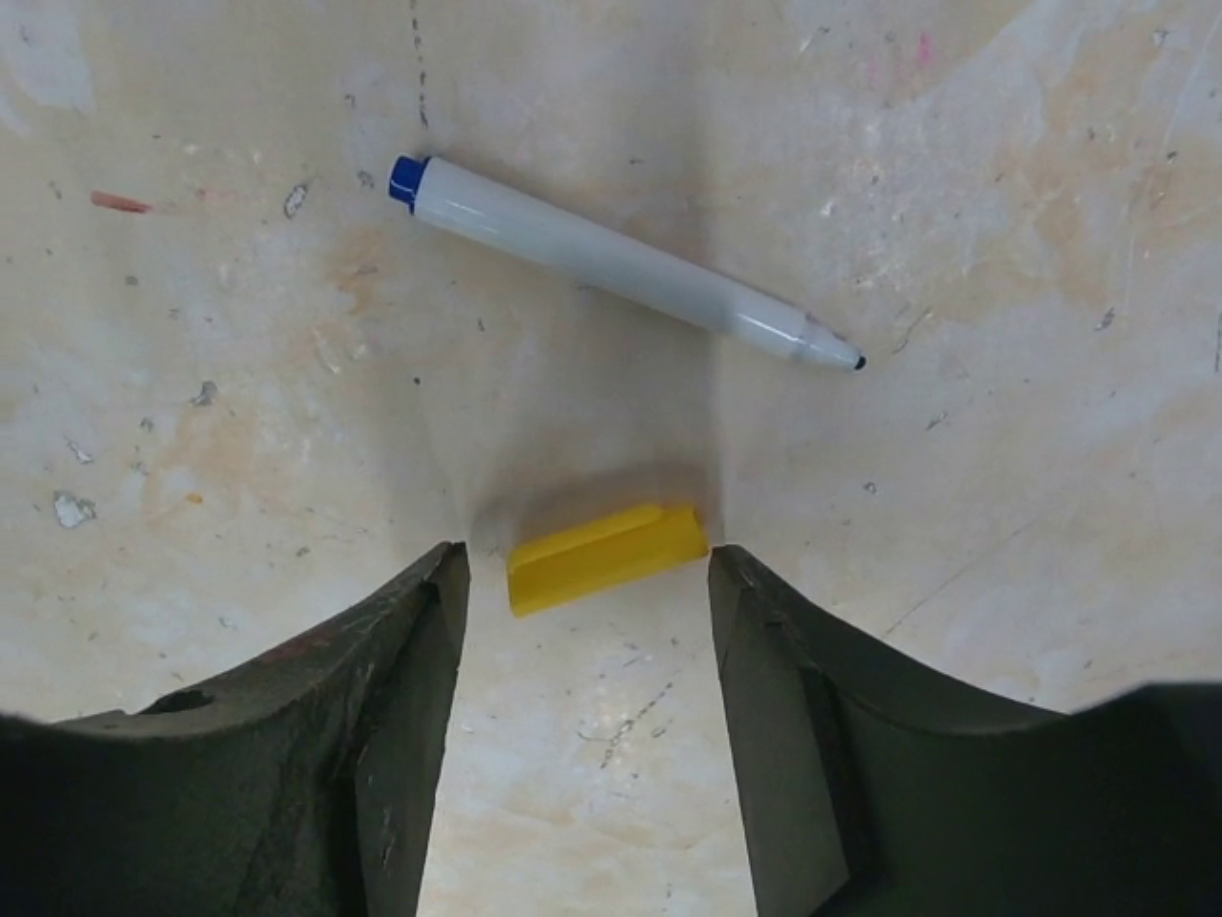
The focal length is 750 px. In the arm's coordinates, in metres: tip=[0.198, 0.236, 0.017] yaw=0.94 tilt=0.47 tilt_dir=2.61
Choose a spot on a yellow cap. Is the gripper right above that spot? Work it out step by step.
Yellow cap: pixel (638, 543)
Spot straight below the gripper: (592, 566)
Offset right in the image: about 0.009 m
Offset up in the image: about 0.005 m
Image right, in the arm's axes = (cos(yaw), sin(yaw)) = (cos(0.94), sin(0.94)) = (0.590, 0.808)
Image up, in the arm's axes = (-sin(yaw), cos(yaw)) = (-0.808, 0.590)
Move = offset right * image right + offset up * image up = 0.009 * (0.590, 0.808) + 0.005 * (-0.808, 0.590) = (0.001, 0.010) m
Target = tip + move = (0.198, 0.236) + (0.001, 0.010) = (0.199, 0.246) m
Length of the move = sqrt(0.001^2 + 0.010^2) = 0.010 m
Lined up (within 0.02 m)? 0.010 < 0.02, so yes
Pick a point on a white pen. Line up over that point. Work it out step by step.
White pen: pixel (447, 195)
Spot straight below the gripper: (592, 566)
Offset right in the image: about -0.022 m
Offset up in the image: about 0.069 m
Image right, in the arm's axes = (cos(yaw), sin(yaw)) = (cos(0.94), sin(0.94)) = (0.590, 0.808)
Image up, in the arm's axes = (-sin(yaw), cos(yaw)) = (-0.808, 0.590)
Move = offset right * image right + offset up * image up = -0.022 * (0.590, 0.808) + 0.069 * (-0.808, 0.590) = (-0.069, 0.023) m
Target = tip + move = (0.198, 0.236) + (-0.069, 0.023) = (0.129, 0.259) m
Length of the move = sqrt((-0.069)^2 + 0.023^2) = 0.073 m
Lined up before the move (within 0.02 m)? 0.073 >= 0.02, so no
